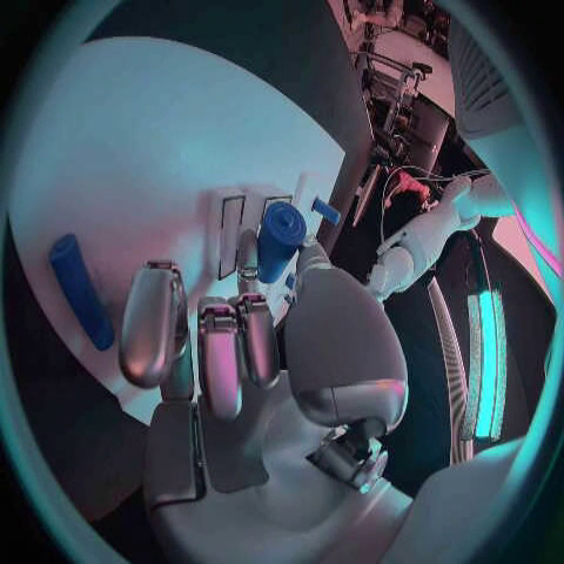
Check which of point x=274, y=141 and point x=141, y=255 is farther from the camera.
Answer:
point x=274, y=141
Quick one: depth of point x=267, y=125? (in centimeters) Number only.
Answer:
9.5
Is point x=222, y=242 less than 20 cm out from the lens?
Answer:
Yes.
How far is point x=216, y=132 to point x=360, y=135? (in centimeters) Number only.
Answer:
36.4
